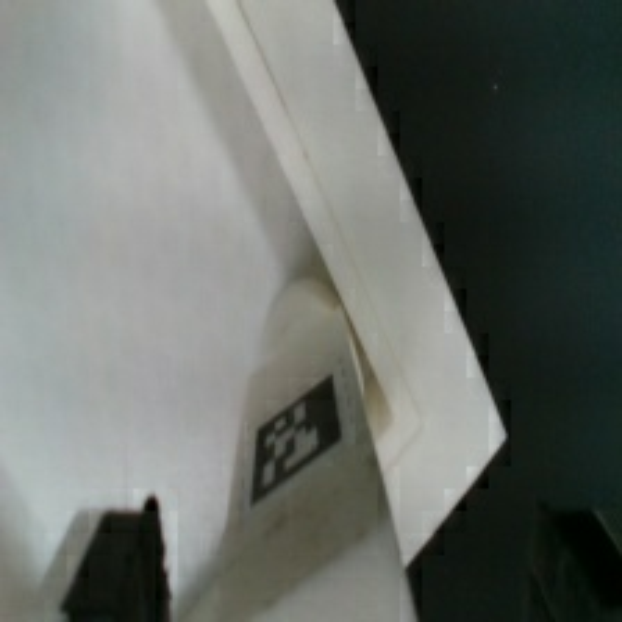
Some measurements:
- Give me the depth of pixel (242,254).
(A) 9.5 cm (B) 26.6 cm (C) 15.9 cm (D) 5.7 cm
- (C)
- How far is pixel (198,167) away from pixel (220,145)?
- 0.9 cm
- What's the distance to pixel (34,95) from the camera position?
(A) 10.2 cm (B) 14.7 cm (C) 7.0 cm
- (B)
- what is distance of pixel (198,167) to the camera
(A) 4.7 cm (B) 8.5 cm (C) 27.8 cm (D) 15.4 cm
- (D)
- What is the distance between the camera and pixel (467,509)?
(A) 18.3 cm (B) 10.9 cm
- (A)
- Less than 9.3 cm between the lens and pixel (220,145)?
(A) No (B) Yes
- (A)
